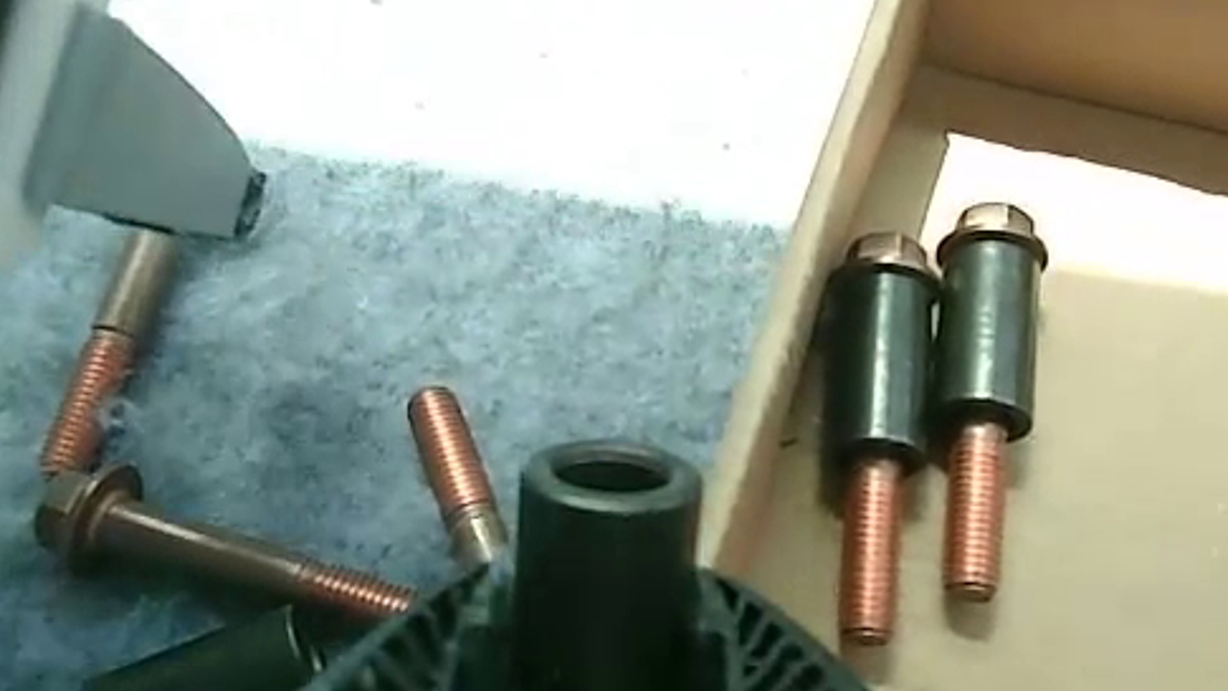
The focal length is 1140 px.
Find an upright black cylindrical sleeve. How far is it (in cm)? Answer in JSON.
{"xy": [608, 520], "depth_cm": 10.7}
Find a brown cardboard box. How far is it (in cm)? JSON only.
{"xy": [806, 261], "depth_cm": 17.0}
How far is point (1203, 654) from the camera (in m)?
0.19
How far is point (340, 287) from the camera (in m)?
0.23
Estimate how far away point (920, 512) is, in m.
0.20
